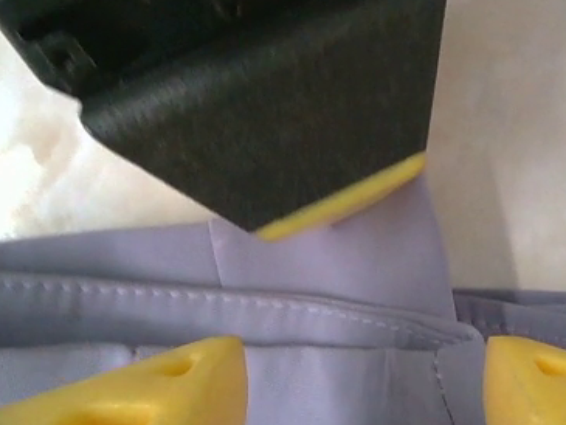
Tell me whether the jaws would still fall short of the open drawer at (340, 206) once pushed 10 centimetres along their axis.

I can't spot any open drawer.

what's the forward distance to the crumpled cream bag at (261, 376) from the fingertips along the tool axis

There isn't a crumpled cream bag in this view.

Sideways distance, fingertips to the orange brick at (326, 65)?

I can't see the orange brick here.

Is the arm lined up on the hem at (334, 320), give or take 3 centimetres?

no

